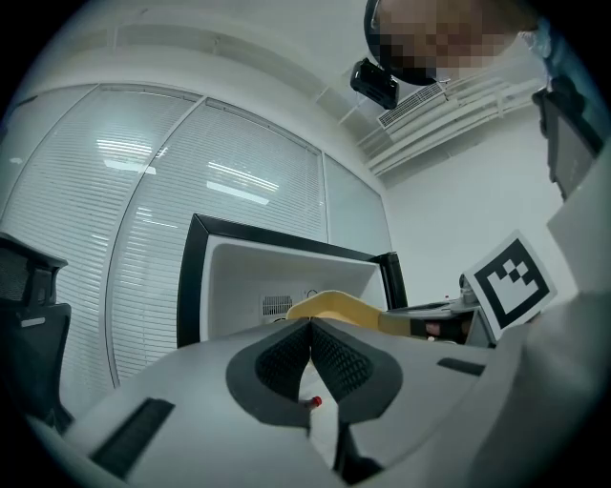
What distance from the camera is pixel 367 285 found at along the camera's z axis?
0.366 meters

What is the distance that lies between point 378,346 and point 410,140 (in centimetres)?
214.4

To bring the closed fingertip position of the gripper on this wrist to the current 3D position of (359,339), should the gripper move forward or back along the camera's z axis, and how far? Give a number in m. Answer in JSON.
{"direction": "back", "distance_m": 0.040}

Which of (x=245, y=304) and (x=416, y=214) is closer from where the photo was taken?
(x=245, y=304)

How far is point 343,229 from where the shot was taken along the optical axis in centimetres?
110.4

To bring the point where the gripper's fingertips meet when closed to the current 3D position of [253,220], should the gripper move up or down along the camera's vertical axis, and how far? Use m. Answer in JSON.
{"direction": "up", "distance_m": 0.177}

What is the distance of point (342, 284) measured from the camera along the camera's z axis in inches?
16.79

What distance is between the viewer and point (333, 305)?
0.199 metres

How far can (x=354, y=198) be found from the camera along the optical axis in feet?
4.440

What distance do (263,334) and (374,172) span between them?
7.473 feet

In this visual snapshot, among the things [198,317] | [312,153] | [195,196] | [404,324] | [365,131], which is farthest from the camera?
[365,131]

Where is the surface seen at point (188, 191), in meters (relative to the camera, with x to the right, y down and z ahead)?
(-0.546, -0.251, 0.534)

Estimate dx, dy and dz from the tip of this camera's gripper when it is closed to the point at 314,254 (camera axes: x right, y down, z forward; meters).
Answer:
(0.004, -0.038, 0.115)

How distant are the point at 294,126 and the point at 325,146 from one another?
0.368m

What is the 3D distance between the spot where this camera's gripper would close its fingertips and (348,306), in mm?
104

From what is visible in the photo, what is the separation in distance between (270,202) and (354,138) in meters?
2.084

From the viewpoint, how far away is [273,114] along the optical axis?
0.995 metres

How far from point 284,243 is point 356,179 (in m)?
1.638

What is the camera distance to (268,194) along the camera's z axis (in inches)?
31.23

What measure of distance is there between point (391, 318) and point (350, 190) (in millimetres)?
1411

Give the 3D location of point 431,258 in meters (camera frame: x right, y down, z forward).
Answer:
(1.376, 0.151, 1.289)

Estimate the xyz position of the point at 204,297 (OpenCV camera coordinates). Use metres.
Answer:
(-0.098, 0.051, 0.117)

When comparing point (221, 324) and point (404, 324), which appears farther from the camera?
point (221, 324)

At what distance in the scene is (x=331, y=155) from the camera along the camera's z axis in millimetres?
1323

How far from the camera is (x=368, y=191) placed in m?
1.631

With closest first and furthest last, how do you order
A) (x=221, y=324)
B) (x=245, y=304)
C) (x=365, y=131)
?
(x=221, y=324) < (x=245, y=304) < (x=365, y=131)

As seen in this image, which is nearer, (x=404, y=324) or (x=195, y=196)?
(x=404, y=324)
